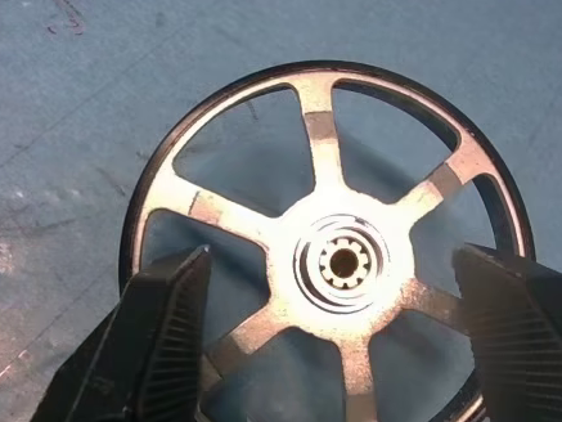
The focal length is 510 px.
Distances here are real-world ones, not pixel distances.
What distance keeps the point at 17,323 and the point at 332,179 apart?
0.07 metres

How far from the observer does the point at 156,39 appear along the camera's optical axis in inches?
5.80

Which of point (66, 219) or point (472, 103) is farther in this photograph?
point (472, 103)

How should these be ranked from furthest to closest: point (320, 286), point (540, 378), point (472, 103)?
point (472, 103) > point (320, 286) > point (540, 378)

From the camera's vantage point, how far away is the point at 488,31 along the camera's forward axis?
0.18m

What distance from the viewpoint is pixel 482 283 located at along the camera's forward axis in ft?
0.30

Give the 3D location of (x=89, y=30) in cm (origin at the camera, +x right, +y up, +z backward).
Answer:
(-5.4, 5.1, -14.3)

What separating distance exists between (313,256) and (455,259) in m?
0.03

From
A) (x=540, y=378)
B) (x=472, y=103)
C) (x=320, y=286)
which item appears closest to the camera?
(x=540, y=378)

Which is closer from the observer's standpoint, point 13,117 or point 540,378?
point 540,378

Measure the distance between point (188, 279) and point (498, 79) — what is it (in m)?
0.14

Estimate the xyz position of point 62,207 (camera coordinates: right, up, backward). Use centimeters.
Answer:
(-5.2, 0.1, -12.1)

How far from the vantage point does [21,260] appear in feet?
0.38

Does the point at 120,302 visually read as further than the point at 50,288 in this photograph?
No

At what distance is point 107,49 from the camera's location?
142 mm

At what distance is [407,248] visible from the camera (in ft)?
0.33

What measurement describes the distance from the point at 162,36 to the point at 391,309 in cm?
10.2

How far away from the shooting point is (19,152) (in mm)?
124

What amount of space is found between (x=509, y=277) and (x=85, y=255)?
0.294ft

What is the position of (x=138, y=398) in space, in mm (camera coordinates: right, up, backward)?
(-18, -23, -63)

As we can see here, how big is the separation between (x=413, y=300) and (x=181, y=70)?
0.09 metres

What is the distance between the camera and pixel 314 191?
0.10 meters

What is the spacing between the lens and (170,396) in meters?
0.07
